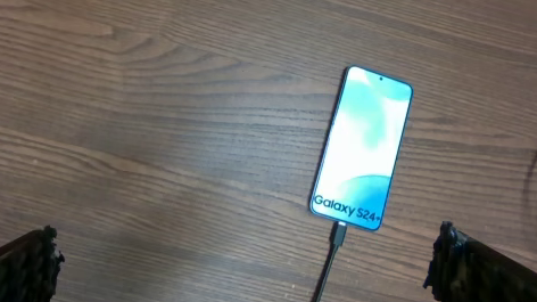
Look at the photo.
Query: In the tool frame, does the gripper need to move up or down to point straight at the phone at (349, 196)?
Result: down
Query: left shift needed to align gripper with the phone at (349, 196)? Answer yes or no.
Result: no
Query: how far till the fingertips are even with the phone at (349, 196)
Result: about 0.226 m
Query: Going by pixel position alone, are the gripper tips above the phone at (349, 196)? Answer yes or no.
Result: no
